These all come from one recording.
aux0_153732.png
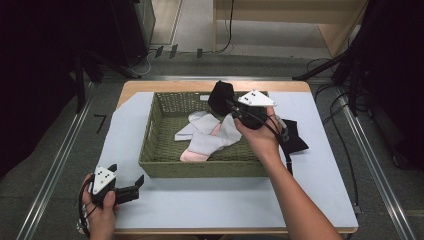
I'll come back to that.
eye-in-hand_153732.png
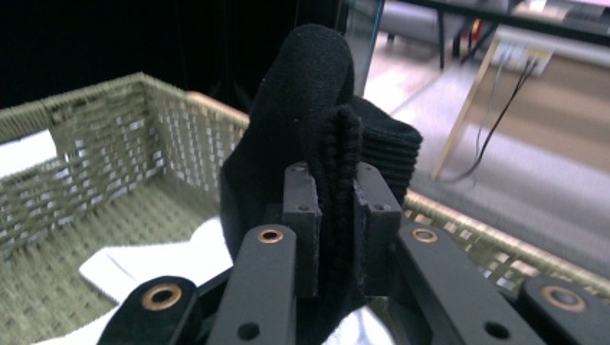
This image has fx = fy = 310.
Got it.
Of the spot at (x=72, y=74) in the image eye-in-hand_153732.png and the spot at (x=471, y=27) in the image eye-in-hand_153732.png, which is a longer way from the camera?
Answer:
spot at (x=471, y=27) in the image eye-in-hand_153732.png
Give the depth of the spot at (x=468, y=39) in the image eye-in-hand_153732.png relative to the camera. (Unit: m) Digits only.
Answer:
3.13
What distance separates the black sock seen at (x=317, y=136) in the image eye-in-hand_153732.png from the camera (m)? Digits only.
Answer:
0.09
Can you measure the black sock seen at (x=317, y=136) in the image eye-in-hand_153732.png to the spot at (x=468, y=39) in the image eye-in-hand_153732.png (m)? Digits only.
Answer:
3.70
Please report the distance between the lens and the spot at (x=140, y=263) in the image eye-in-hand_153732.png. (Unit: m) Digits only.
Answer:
0.24
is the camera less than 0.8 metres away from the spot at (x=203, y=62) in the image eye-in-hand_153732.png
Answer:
Nope
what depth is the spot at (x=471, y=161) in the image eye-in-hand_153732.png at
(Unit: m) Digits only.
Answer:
1.60
